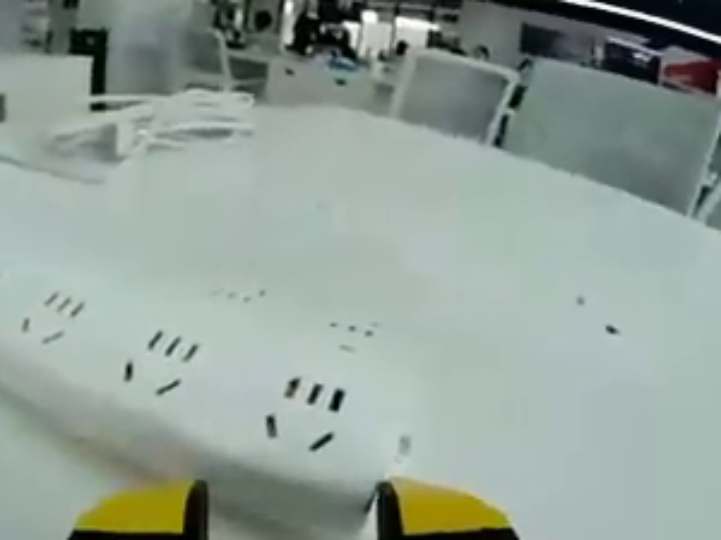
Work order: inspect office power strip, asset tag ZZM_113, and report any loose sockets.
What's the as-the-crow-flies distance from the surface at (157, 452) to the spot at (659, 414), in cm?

21.7 centimeters

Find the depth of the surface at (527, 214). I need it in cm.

49.0 centimeters

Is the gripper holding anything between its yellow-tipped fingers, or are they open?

The fingers are apart, and nothing is clearly held between them.

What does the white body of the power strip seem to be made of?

It seems to be made of plastic.

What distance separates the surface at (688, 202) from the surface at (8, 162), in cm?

97.9 centimeters

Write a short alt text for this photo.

White power strip on a white table in an office

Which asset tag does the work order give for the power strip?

ZZM_113

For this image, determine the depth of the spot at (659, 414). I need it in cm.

20.8 centimeters

